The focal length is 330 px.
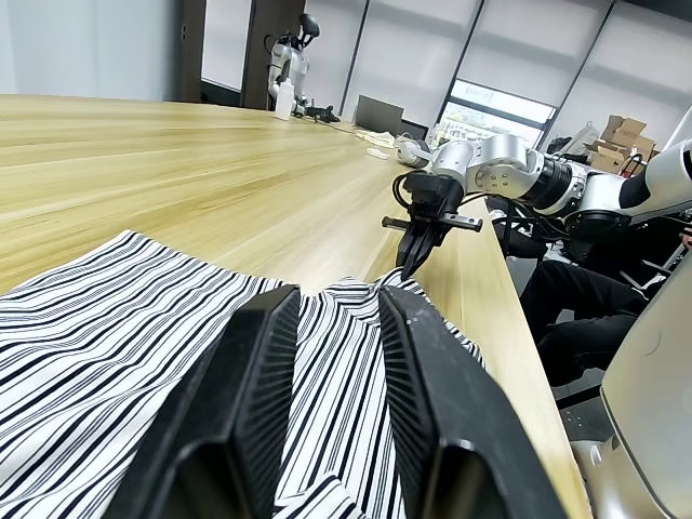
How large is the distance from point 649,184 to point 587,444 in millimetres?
292

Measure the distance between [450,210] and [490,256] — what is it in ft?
1.138

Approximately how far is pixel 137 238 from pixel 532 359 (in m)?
0.467

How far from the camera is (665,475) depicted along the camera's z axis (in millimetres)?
199

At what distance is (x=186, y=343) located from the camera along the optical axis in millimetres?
255

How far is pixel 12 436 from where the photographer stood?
17.5cm

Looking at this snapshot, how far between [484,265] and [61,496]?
0.626 meters

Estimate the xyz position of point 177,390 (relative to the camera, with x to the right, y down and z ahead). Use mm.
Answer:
(-31, 21, 60)

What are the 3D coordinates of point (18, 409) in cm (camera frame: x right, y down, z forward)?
(-19.0, 7.6, 18.5)

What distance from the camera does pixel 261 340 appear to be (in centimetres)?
6.7

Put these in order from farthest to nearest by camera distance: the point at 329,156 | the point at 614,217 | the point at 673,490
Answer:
the point at 329,156, the point at 614,217, the point at 673,490

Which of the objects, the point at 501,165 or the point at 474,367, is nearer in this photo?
the point at 474,367

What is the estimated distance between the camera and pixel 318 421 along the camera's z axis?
0.240 meters

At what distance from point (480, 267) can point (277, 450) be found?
1.950ft

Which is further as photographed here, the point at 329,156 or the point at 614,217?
the point at 329,156

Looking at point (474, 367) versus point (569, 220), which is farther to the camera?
point (569, 220)

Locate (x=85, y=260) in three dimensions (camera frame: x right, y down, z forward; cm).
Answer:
(-24.2, -1.6, 30.2)

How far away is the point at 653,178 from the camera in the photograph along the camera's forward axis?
35.9 cm

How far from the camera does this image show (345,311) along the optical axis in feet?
1.138

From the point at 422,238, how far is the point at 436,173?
0.317 ft

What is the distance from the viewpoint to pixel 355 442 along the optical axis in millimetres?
236

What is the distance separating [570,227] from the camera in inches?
17.13

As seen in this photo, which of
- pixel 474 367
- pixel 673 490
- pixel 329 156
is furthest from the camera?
pixel 329 156
